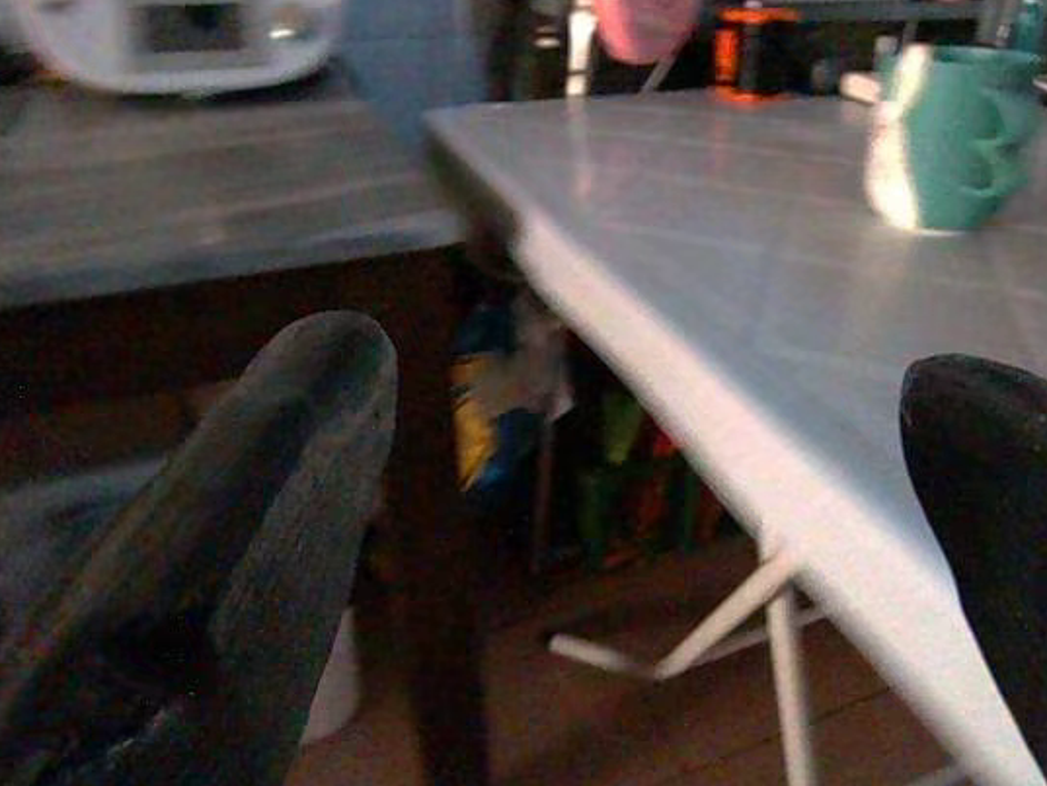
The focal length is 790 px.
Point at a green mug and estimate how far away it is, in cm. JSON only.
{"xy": [954, 137], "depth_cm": 39.6}
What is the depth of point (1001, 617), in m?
0.078
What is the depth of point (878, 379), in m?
0.309
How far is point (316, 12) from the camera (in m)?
0.761
